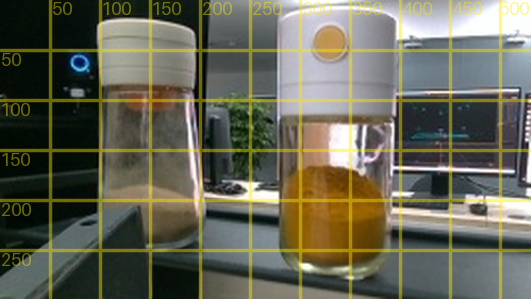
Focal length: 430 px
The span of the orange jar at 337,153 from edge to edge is 0.057 m.
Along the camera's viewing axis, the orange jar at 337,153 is 0.204 m out.
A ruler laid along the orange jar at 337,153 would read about 0.125 m.
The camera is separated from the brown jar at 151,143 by 0.256 m.
